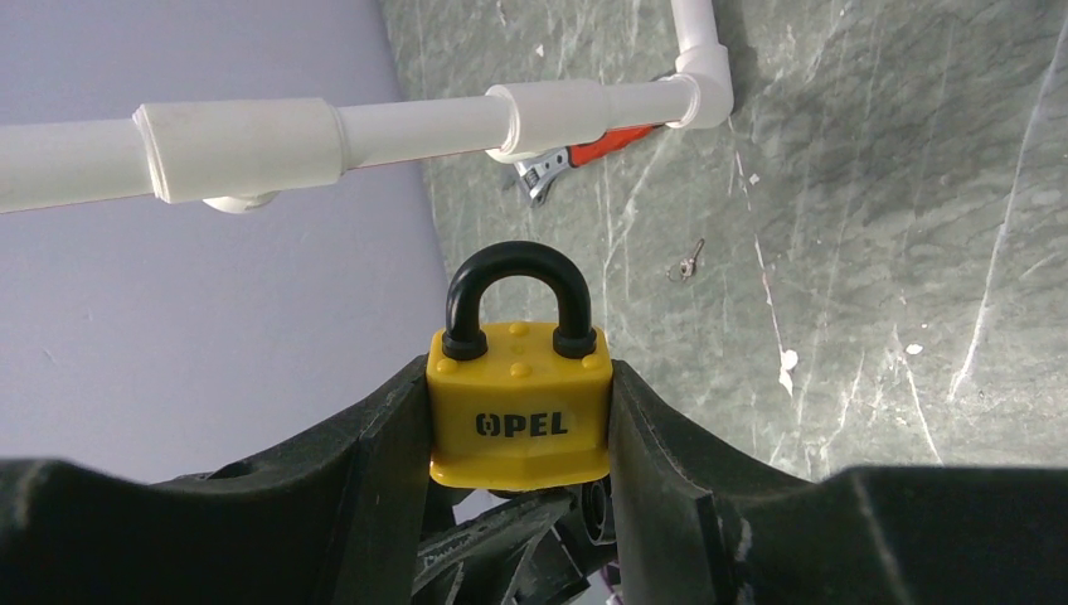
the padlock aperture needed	4.3 cm.
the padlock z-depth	12.5 cm.
